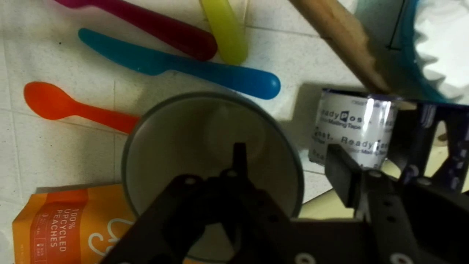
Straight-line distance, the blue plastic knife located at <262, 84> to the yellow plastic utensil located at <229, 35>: 4.6 cm.
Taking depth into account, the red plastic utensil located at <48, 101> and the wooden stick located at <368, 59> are 27.9 cm apart.
